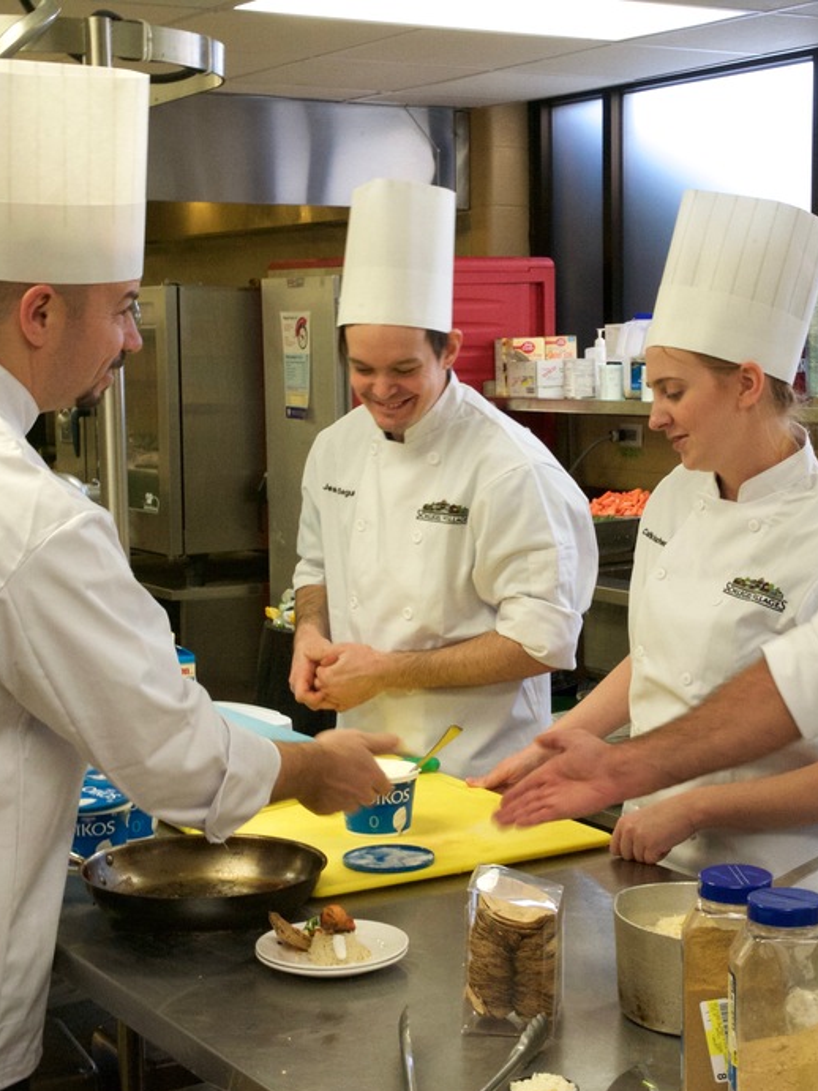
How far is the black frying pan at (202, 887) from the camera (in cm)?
197.1
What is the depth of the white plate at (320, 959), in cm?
171.6
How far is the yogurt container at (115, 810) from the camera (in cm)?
215.6
